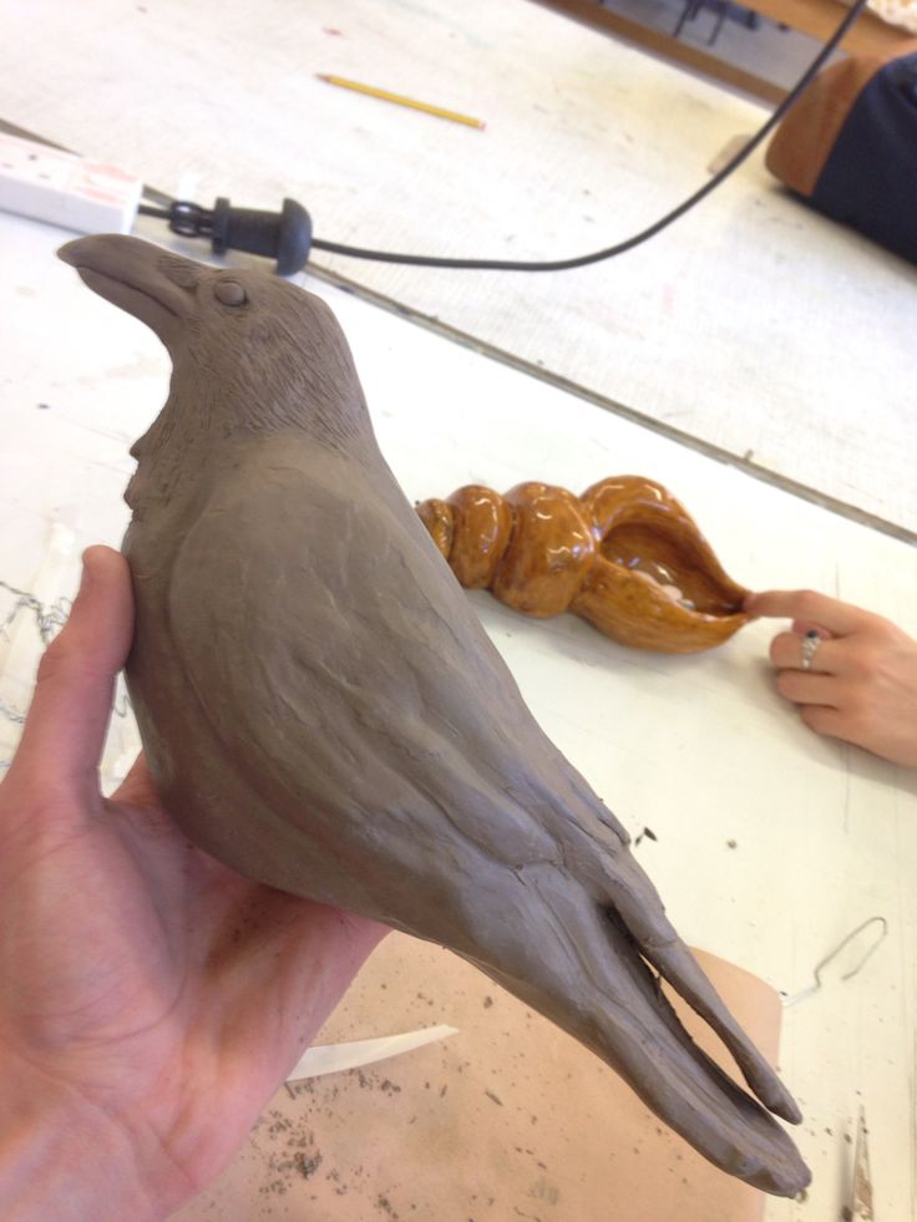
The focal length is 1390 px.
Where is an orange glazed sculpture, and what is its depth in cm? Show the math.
Position in the image: (592, 558)
Edges: (418, 508), (741, 603)
Span in pixels = √((741 − 418)² + (603 − 508)²) = 337 px
Real span ≈ 19.6 cm
Distance from the camera = focal length × real span / span in pixels = 1390 × 19.6 / 337 = 80.8 cm
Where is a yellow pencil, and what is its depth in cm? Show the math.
Position in the image: (403, 101)
Edges: (317, 74), (484, 126)
Span in pixels = √((484 − 317)² + (126 − 74)²) = 175 px
Real span ≈ 16.2 cm
Distance from the camera = focal length × real span / span in pixels = 1390 × 16.2 / 175 = 128.7 cm
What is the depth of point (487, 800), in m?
0.498
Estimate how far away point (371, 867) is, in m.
0.502
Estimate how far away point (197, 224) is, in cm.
97.2
